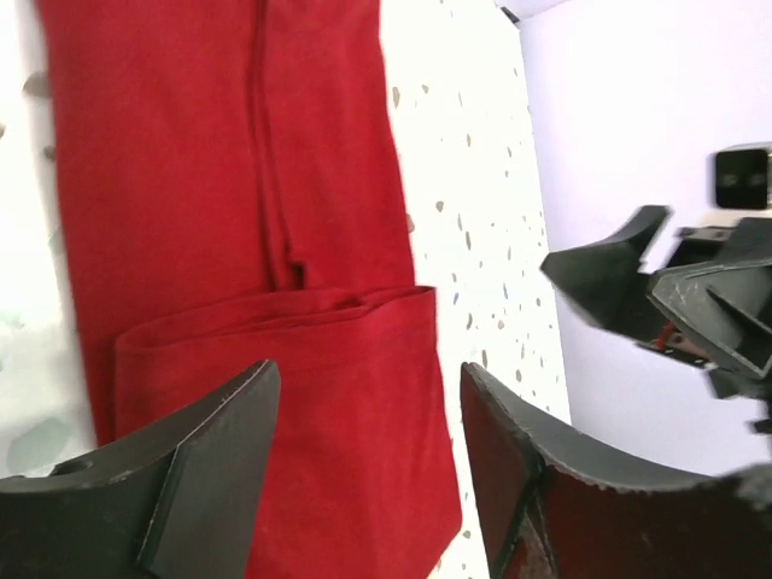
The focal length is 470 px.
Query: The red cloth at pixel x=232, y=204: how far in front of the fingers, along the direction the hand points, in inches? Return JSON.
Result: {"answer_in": 3.9}
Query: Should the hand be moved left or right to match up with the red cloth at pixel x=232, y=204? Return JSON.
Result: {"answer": "left"}
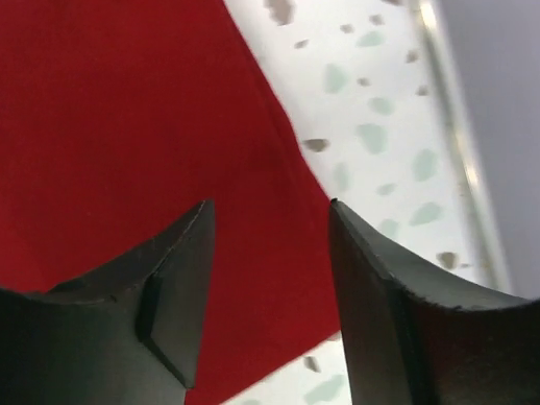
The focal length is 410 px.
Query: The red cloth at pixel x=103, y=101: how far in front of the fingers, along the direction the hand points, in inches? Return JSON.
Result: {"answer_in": 2.2}
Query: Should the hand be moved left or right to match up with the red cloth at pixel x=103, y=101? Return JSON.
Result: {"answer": "left"}
